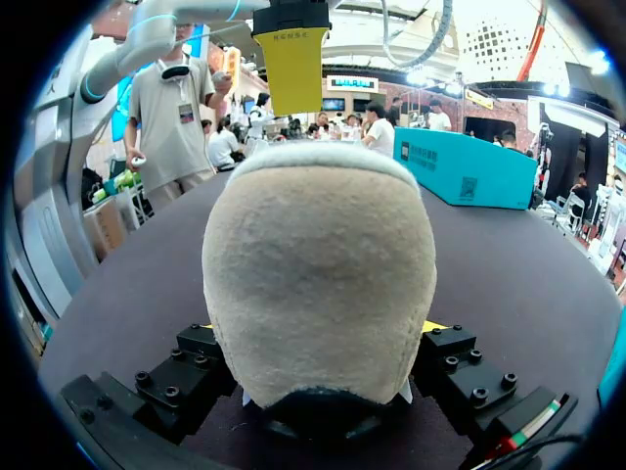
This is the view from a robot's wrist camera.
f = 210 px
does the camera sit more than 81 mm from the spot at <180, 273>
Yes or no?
yes
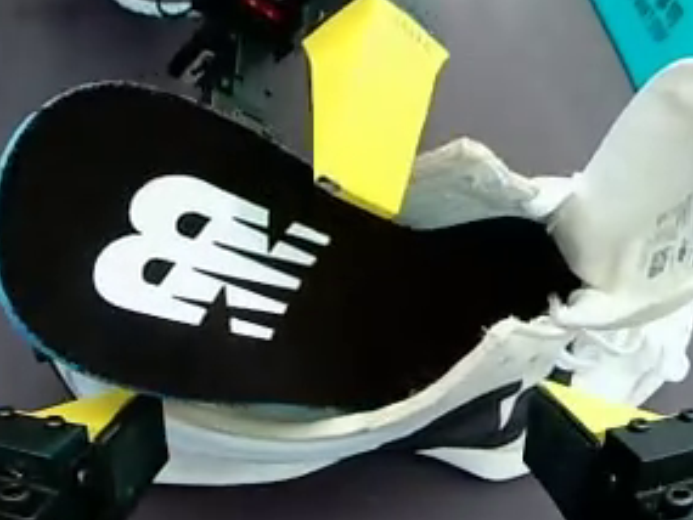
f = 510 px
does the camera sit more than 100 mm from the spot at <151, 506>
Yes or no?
yes
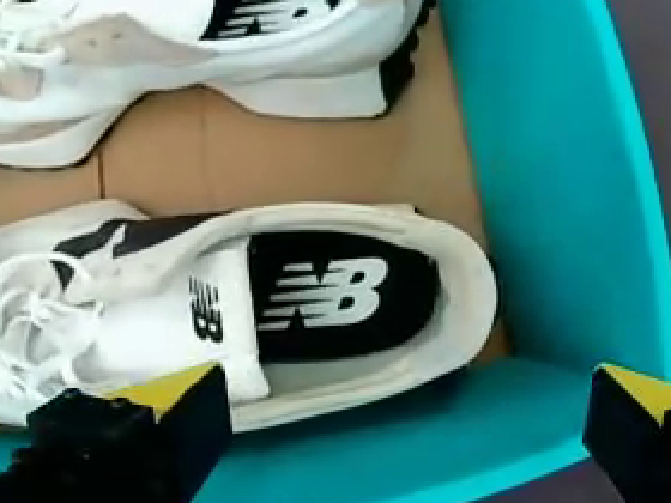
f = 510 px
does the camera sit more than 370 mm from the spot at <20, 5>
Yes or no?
no
